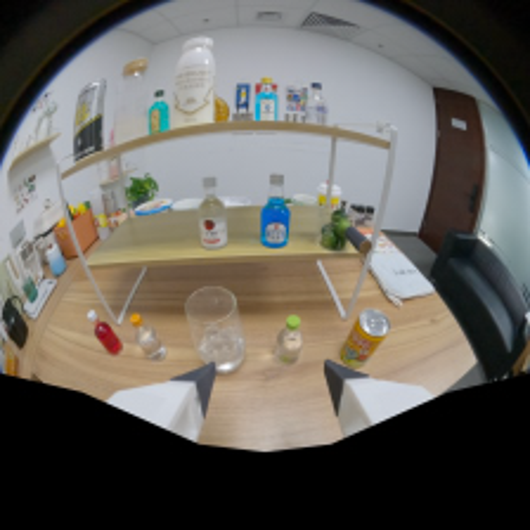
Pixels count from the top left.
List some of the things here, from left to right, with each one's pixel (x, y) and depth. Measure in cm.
1. small red bottle: [102, 332]; 25.6 cm
2. green potted plant: [140, 190]; 120.1 cm
3. small bottle with orange cap: [147, 339]; 26.5 cm
4. blue liquor bottle: [159, 119]; 24.8 cm
5. two-tier wooden shelf: [171, 237]; 31.7 cm
6. clear glass cup: [211, 311]; 27.7 cm
7. clear liquor bottle: [211, 211]; 25.1 cm
8. blue liquor bottle: [266, 100]; 24.5 cm
9. blue liquor bottle: [275, 218]; 26.2 cm
10. small bottle with green cap: [289, 344]; 26.5 cm
11. clear liquor bottle: [315, 110]; 25.6 cm
12. yellow beverage can: [367, 332]; 24.5 cm

